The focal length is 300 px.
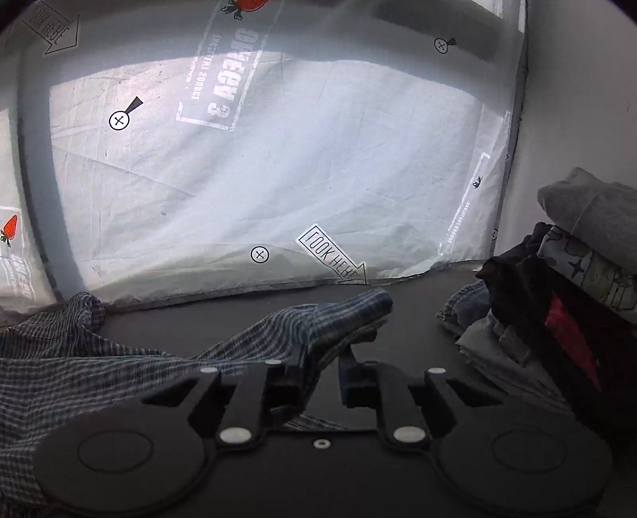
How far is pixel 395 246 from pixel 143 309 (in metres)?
0.42

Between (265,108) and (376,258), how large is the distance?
0.29 metres

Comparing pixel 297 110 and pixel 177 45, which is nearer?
pixel 177 45

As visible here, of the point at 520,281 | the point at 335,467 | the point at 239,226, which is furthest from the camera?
the point at 239,226

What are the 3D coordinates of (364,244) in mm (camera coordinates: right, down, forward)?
(63, -52, 482)

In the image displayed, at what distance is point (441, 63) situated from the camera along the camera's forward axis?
33.6 cm

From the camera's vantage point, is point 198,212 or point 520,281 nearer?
point 520,281

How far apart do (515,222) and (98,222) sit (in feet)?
2.28

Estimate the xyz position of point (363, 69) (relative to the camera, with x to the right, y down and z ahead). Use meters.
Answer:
(0.050, -0.272, 0.319)

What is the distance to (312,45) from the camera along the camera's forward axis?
282 mm

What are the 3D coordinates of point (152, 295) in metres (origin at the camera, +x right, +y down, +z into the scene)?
(-0.256, 0.028, 0.384)

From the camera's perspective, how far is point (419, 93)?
35.8 centimetres

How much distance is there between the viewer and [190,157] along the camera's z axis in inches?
12.53

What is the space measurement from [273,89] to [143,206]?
0.728 feet

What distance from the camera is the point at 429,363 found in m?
0.33

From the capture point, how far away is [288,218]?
42.7 centimetres

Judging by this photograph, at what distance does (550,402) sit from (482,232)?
0.39 metres

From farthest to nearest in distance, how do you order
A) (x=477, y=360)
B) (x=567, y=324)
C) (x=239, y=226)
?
(x=239, y=226), (x=477, y=360), (x=567, y=324)

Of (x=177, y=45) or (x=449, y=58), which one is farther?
(x=449, y=58)

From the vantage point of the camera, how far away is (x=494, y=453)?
0.04 m

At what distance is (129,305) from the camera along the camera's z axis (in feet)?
1.20

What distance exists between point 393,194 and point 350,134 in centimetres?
12.6

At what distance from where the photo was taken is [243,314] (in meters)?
0.39
